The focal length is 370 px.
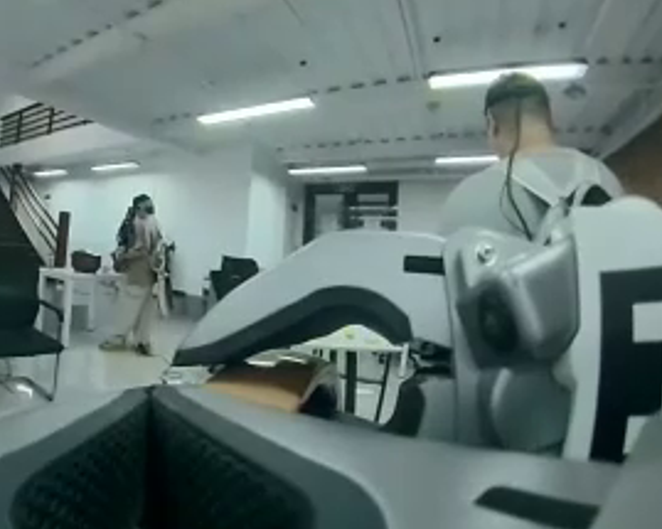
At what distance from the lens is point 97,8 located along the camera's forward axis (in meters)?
1.919

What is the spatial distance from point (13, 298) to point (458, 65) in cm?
412.2

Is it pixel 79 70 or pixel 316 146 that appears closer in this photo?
pixel 79 70

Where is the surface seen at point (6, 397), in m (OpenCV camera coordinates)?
(-1.920, 0.968, 1.702)

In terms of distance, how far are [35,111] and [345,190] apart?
496.6cm

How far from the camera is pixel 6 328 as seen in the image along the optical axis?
5.656ft

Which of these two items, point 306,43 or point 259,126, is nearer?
point 306,43

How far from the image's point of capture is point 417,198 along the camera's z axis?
5.942 m

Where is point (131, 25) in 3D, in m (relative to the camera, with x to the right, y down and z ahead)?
(-1.320, -1.797, 2.129)

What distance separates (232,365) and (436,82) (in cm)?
315.3

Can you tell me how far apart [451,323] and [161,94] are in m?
4.232

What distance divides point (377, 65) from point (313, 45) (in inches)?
27.54

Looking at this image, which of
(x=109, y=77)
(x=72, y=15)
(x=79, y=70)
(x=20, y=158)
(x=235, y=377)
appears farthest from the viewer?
(x=20, y=158)

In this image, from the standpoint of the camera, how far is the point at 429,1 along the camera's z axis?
2.423 metres

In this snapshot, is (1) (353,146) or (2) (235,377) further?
(1) (353,146)

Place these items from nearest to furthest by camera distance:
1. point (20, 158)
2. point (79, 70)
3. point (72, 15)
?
point (72, 15) → point (79, 70) → point (20, 158)

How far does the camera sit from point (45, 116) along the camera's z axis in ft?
13.062

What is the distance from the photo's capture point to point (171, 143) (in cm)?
444.0

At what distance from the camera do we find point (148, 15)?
2.082 metres

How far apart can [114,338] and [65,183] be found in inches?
124.88

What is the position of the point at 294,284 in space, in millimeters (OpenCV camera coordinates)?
(-13, 7, 144)

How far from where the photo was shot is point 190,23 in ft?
6.967

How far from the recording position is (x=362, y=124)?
15.792 feet
